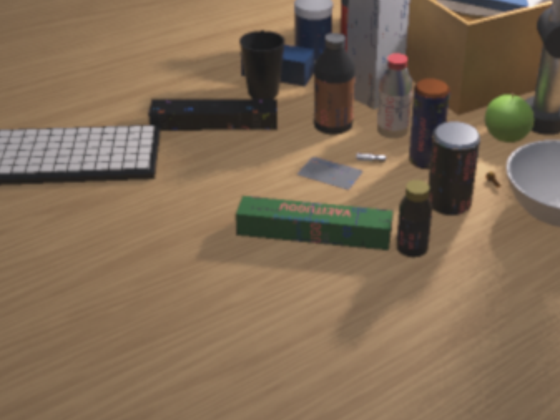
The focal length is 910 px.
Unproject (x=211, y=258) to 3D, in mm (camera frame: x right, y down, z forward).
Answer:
(-88, 62, 1223)

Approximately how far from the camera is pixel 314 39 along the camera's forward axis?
1589 mm

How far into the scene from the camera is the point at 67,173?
135.4 cm

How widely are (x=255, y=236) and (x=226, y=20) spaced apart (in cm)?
66.5

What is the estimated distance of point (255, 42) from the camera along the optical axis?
60.26 inches

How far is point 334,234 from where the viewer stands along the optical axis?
1.225 meters

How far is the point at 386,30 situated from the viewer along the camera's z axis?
1.432m

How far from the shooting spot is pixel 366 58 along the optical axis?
4.818 ft

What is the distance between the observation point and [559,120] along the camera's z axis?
4.669 feet

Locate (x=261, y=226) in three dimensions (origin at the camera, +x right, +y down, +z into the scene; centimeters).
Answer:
(-2.4, 2.2, 123.9)

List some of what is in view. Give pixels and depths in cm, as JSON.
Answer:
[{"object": "card", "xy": [329, 173], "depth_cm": 136.7}, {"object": "cup", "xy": [263, 62], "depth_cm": 148.2}, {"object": "keyboard", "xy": [49, 156], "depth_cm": 138.5}]

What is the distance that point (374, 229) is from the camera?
3.961 feet

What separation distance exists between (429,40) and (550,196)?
1.184 ft
